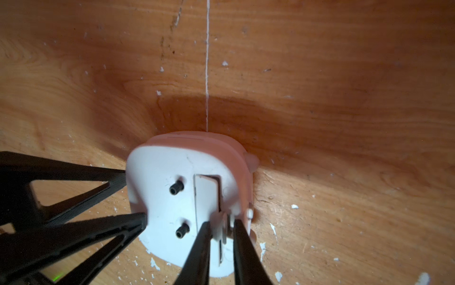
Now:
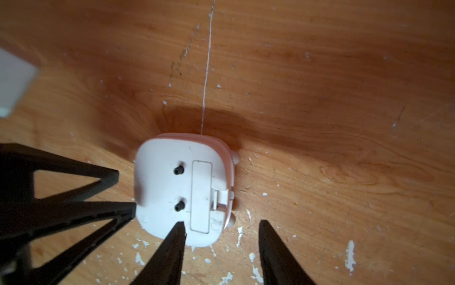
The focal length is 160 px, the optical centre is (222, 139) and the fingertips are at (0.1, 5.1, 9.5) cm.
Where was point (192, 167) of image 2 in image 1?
[194, 183]
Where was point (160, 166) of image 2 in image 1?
[155, 180]
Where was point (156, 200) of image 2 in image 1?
[156, 220]
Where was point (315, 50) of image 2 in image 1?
out of view
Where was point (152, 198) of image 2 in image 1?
[151, 218]
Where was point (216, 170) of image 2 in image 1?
[224, 187]
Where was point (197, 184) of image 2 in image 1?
[201, 204]
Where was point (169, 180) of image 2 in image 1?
[167, 198]
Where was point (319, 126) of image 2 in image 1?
[384, 112]
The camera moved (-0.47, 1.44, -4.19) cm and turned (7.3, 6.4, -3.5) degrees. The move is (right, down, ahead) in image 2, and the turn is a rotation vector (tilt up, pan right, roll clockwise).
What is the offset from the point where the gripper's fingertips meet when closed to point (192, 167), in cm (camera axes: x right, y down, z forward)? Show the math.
Match in image 1: (194, 183)
Lens distortion: small
With the camera's turn undone = (194, 183) rotated by (-7.3, -6.4, 3.5) degrees = (170, 205)
Parallax in y = 205 - 167 = 38 px
Pixels from centre = 205 - 139 = 66 px
Depth = (focal length × move down - pixels from centre × move ahead) / parallax = (160 × 1.44 - 66 × (-4.19)) / 38 = (230.4 - (-276.54)) / 38 = 506.94 / 38 = 13.3 cm
Right of the camera = (x - centre x) × depth / focal length = (192 - 222) × 13.3 / 160 = -2.5 cm
Down from the camera = (y - centre y) × depth / focal length = (167 - 139) × 13.3 / 160 = 2.3 cm
Offset = (right, down, depth) - fingertips = (-2.5, 2.3, 13.3) - (0.1, 5.1, 9.5) = (-2.6, -2.8, 3.8) cm
Between the fingers? no
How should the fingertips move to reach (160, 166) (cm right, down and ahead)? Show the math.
Match in image 1: (155, 180)
Lens distortion: small
With the camera's turn undone = (155, 180) rotated by (-7.3, -6.4, 3.5) degrees = (126, 200)
Parallax in x = 126 - 160 = -34 px
Pixels from centre = 126 - 222 = -96 px
Depth = (focal length × move right - pixels from centre × move ahead) / parallax = (160 × (-0.47) - (-96) × (-4.19)) / (-34) = (-75.2 - 402.24) / (-34) = -477.44 / (-34) = 14.0 cm
Right of the camera ≈ -5.5 cm
Down from the camera ≈ 2.2 cm
Offset = (right, down, depth) - fingertips = (-5.5, 2.2, 14.0) - (0.1, 5.1, 9.5) = (-5.6, -2.9, 4.5) cm
Between the fingers? no
